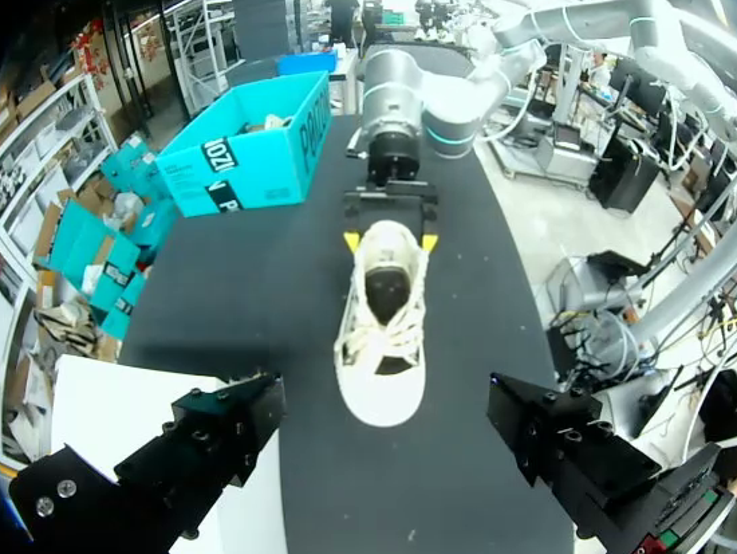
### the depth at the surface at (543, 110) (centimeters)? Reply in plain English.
The camera is separated from the surface at (543, 110) by 188.0 centimeters.

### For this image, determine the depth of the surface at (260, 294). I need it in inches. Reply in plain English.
The surface at (260, 294) lies at roughly 15.4 inches from the camera.

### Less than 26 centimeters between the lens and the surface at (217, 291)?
No.

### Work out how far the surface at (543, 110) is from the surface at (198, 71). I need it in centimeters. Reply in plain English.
A string stretched from the surface at (543, 110) to the surface at (198, 71) would measure 349.1 centimeters.

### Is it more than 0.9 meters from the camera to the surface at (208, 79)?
Yes.

